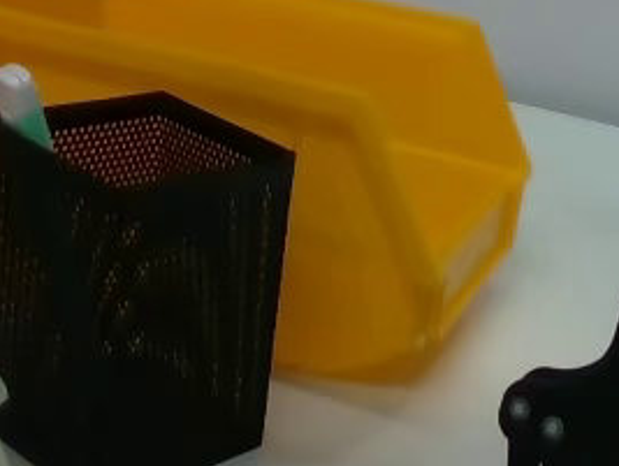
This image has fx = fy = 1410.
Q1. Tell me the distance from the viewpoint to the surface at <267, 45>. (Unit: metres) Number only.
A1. 0.632

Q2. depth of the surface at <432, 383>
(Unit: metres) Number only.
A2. 0.551

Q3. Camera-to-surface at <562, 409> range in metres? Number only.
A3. 0.322

